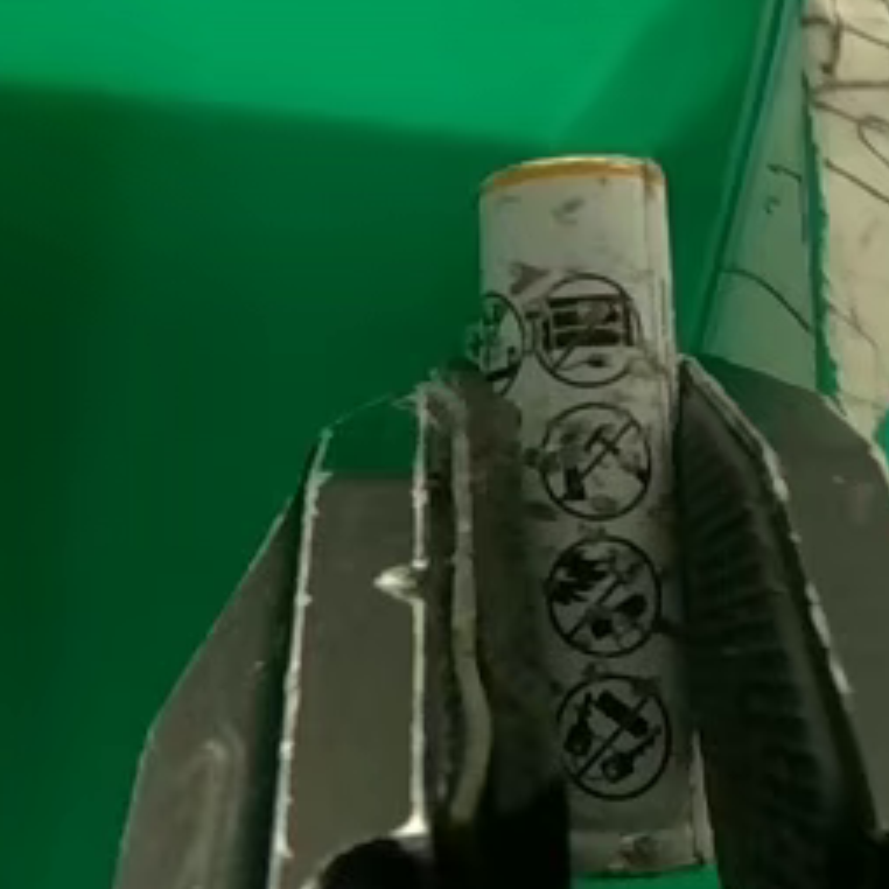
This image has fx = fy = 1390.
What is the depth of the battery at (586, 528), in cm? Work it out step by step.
True size: about 4.7 cm
Endpoints: (567, 158), (604, 871)
Size in the image = sqrt((604 - 567)^2 + (871 - 158)^2) = 714 px
Depth = focal length * true size / size in the image = 1390 * 4.7 / 714 = 9.1 cm
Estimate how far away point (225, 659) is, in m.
0.066
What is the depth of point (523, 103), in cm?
17.4
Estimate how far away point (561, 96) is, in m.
0.173
